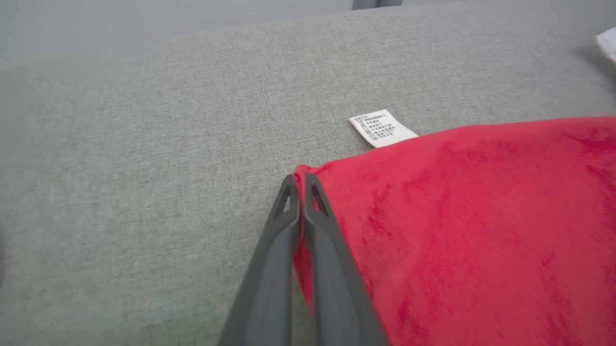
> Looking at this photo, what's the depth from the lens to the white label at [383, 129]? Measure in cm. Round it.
14 cm
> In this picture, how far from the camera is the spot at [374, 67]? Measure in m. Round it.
0.16 m
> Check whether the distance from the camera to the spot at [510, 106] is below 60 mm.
no
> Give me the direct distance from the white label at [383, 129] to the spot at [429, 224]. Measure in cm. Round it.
6 cm
